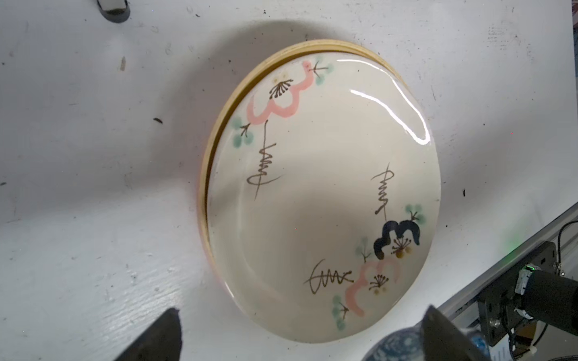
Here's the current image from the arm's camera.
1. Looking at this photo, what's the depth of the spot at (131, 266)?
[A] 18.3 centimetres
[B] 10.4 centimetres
A
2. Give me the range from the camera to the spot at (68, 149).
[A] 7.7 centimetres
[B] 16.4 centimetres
B
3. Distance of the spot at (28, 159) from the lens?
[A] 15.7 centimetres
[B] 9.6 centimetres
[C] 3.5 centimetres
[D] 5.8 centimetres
A
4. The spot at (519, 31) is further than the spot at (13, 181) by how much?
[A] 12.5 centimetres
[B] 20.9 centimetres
B
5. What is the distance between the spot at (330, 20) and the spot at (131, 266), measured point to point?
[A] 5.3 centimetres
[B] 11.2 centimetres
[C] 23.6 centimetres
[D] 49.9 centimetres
C
